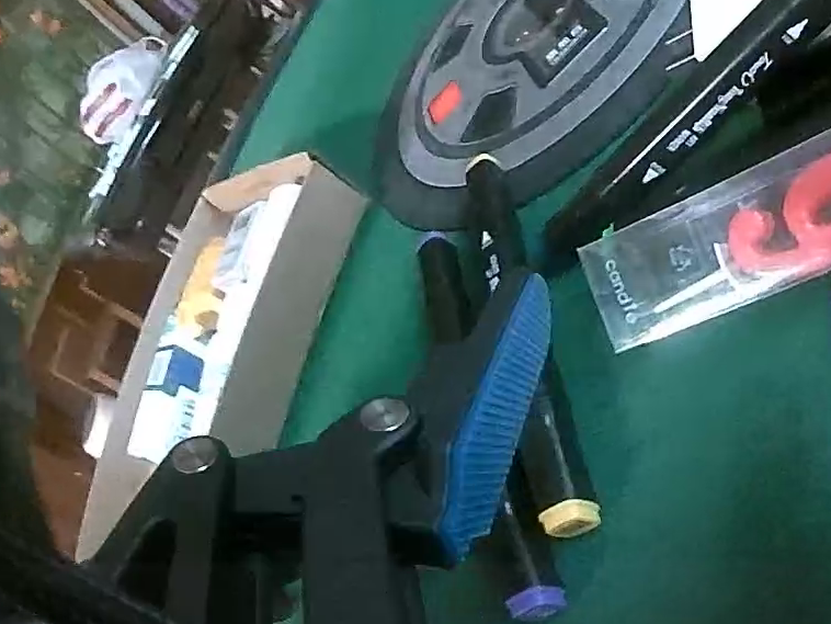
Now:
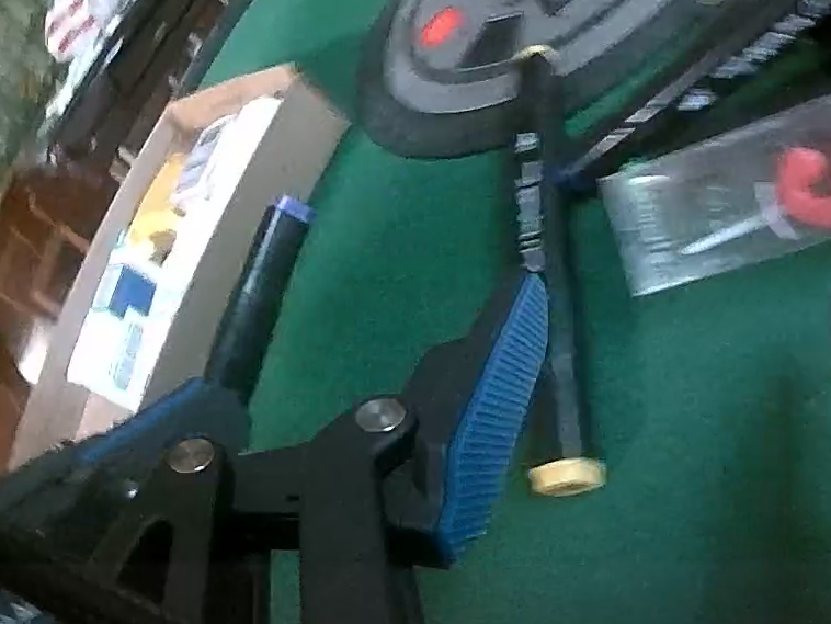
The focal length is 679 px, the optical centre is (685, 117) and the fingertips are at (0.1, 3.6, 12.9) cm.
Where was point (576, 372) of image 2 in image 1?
[568, 427]
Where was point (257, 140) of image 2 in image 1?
[283, 225]
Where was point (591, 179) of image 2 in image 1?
[571, 249]
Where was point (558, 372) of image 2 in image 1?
[552, 426]
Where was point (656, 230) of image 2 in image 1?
[630, 291]
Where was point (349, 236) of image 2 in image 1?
[375, 309]
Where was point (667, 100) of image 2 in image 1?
[632, 171]
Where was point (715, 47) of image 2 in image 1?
[670, 118]
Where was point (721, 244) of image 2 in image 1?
[688, 300]
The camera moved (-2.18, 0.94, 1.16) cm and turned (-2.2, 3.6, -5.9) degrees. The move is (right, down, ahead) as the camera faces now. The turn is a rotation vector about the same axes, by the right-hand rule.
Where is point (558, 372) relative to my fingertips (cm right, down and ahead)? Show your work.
Match in image 1: (552, 426)
Lens distortion: too large to triangulate
Depth ≈ 14.6 cm
Right of the camera ≈ -2.9 cm
Down from the camera ≈ 5.8 cm
From the fingertips = (right, down, depth) - fingertips = (-2.9, 5.8, 14.6) - (0.1, 3.6, 12.9) = (-3.0, 2.2, 1.7) cm
Would the fingertips close on that exact spot? no
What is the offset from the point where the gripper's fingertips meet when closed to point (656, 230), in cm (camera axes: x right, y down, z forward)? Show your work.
Match in image 1: (630, 291)
Lens distortion: small
With the camera's turn undone = (630, 291) rotated by (2.2, -3.6, 5.9) degrees = (571, 256)
Disparity in x = 571 - 656 = -85 px
Pixels from centre = 571 - 685 = -114 px
Depth = (focal length * move right - pixels from centre * move ahead) / disparity = (679 * (-2.18) - (-114) * 1.16) / (-85) = (-1480.22 - (-132.24)) / (-85) = -1347.98 / (-85) = 15.9 cm
Right of the camera = (x - centre x) * depth / focal length = (656 - 685) * 15.9 / 679 = -0.7 cm
Down from the camera = (y - centre y) * depth / focal length = (230 - 117) * 15.9 / 679 = 2.6 cm
From the fingertips = (right, down, depth) - fingertips = (-0.7, 2.6, 15.9) - (0.1, 3.6, 12.9) = (-0.8, -1.0, 3.0) cm
Would the fingertips close on that exact spot? no
